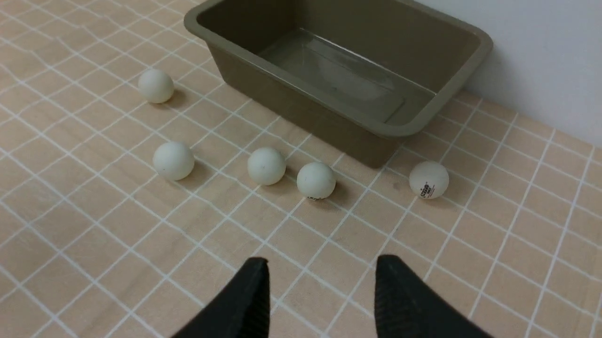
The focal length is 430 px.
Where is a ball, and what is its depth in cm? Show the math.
Pixel: (429, 176)
Edge pixels: (409, 180), (448, 180)
Span in the image = 448 − 409 = 39 px
Physical span ≈ 3.9 cm
Depth = focal length × physical span / span in the image = 430 × 3.9 / 39 = 43.0 cm
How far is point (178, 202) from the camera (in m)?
0.435
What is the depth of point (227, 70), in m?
0.517
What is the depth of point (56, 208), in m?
0.422
